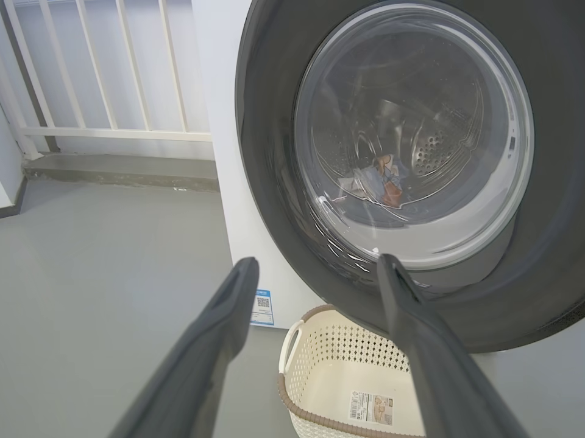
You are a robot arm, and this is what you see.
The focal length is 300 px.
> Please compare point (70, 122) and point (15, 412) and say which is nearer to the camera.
point (15, 412)
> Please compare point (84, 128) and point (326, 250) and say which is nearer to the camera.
point (326, 250)
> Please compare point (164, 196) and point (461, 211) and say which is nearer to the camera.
point (461, 211)
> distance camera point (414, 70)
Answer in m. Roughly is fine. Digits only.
0.38
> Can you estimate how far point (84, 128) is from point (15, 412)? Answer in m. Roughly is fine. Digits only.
1.15
